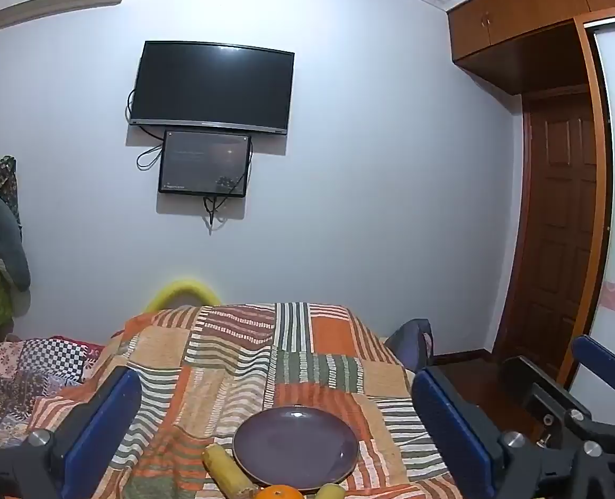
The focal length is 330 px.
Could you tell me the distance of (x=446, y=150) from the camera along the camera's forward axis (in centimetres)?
179.8

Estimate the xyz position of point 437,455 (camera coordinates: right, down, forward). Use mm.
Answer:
(225, 332, 427)

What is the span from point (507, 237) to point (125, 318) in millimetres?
2498

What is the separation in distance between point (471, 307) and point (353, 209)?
3.793ft

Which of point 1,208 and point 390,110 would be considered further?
point 390,110

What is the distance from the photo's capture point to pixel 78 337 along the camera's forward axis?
132.0 centimetres

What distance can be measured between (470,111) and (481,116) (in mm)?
106

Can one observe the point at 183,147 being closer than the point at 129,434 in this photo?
No

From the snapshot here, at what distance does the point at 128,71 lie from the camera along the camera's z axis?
1232 millimetres

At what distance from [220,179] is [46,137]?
3.098 ft

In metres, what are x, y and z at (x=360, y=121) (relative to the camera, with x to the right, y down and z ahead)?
(0.285, -0.676, 1.610)

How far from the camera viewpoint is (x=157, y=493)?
0.922 feet

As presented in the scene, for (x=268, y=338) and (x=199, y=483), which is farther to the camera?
(x=268, y=338)

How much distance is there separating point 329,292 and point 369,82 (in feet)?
3.830

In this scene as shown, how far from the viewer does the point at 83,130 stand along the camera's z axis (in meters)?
1.209

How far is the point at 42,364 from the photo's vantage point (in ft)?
2.224

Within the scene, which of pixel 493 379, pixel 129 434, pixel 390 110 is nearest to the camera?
pixel 129 434

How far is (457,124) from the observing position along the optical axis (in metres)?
1.800

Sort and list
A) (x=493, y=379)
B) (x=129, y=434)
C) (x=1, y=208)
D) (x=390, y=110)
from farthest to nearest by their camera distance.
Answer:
(x=493, y=379), (x=390, y=110), (x=1, y=208), (x=129, y=434)

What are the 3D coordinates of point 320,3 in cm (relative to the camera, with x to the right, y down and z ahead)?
(10.9, -138.5, 144.7)

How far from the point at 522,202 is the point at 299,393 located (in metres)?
2.165

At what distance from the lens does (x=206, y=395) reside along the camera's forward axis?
536 millimetres

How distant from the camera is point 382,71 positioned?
1607 millimetres
